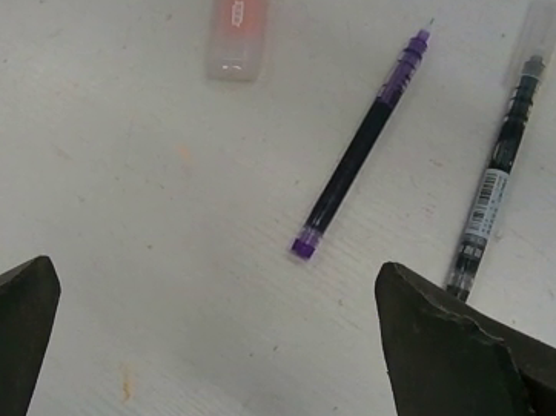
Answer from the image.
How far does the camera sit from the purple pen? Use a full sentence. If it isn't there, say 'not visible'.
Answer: The distance from the camera to the purple pen is 26.3 cm.
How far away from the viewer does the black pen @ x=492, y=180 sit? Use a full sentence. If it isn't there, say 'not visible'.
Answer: In this image, the depth of the black pen @ x=492, y=180 is roughly 25.9 cm.
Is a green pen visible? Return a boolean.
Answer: False
